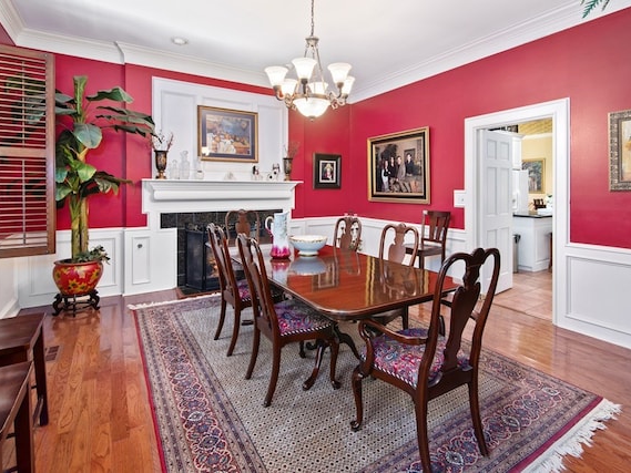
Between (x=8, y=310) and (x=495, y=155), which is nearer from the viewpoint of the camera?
(x=8, y=310)

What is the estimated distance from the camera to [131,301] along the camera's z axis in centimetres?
432

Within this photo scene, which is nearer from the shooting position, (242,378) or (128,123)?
(242,378)

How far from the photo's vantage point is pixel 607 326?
3.07m

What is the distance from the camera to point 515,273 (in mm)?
5635

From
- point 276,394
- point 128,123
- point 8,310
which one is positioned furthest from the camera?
point 128,123

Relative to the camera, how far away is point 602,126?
10.0 feet

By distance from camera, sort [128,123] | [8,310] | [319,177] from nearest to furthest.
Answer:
[8,310] → [128,123] → [319,177]

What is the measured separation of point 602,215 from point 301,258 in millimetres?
2520

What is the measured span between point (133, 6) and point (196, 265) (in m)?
2.76

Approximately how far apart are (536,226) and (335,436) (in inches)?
199

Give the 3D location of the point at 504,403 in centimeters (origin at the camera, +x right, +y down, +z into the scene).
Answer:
(109, 97, 218)

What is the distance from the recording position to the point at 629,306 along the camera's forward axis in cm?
294

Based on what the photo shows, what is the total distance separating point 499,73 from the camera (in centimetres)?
386

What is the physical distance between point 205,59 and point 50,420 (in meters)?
4.10

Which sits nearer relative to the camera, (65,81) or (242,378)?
(242,378)

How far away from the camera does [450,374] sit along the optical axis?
172cm

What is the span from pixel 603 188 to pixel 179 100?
4562 millimetres

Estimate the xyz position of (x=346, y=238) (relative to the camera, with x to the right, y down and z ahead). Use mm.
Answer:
(313, 22, 3813)

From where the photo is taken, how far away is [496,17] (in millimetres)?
3425

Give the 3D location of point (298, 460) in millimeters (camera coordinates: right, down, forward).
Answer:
(-74, 1026, 1766)

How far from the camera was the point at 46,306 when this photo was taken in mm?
4216

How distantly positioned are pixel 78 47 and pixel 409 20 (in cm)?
350
